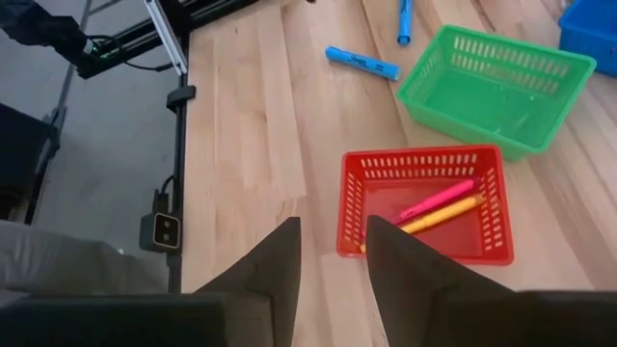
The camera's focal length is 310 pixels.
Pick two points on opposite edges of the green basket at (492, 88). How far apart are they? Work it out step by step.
Real size ≈ 15.2 cm
Edge pixels: (421, 57), (565, 114)
Size in pixels = √((565 − 421)² + (114 − 57)²) = 155 px
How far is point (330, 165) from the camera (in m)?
0.409
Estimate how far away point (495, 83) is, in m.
0.372
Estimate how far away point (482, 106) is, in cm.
36.8
